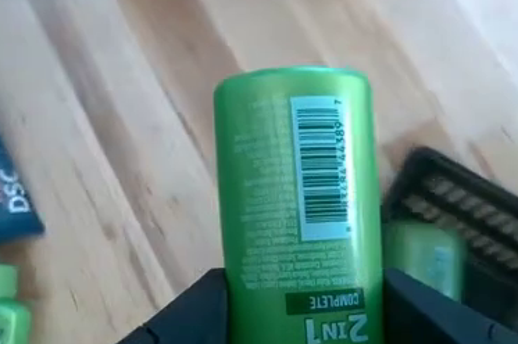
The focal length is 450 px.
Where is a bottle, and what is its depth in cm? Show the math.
Pixel: (296, 221)
Edges: (226, 266), (383, 259)
Size in the image = √((383 − 226)² + (266 − 259)²) = 157 px
Real size ≈ 3.3 cm
Distance = focal length × real size ÷ size in the image = 450 × 3.3 ÷ 157 = 9.5 cm
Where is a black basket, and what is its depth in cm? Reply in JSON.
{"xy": [507, 269], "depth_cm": 22.0}
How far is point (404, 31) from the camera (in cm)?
26.0
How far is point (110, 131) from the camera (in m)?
0.242
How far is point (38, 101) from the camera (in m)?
0.244
